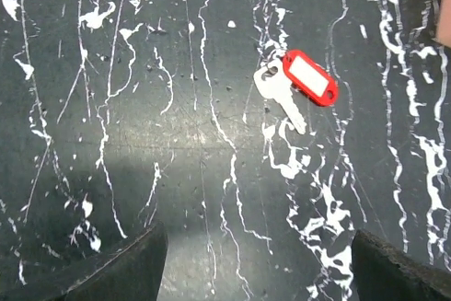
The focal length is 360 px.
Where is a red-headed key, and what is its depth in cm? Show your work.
Pixel: (309, 78)
Edges: (283, 56), (336, 100)
Span in pixels = sqrt((336 - 283)**2 + (100 - 56)**2) = 69 px
Actual span ~ 5.0 cm
Depth = focal length * actual span / span in pixels = 360 * 5.0 / 69 = 26.1 cm
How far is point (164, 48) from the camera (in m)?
0.221
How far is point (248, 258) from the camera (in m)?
0.249
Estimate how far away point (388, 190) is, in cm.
28.6
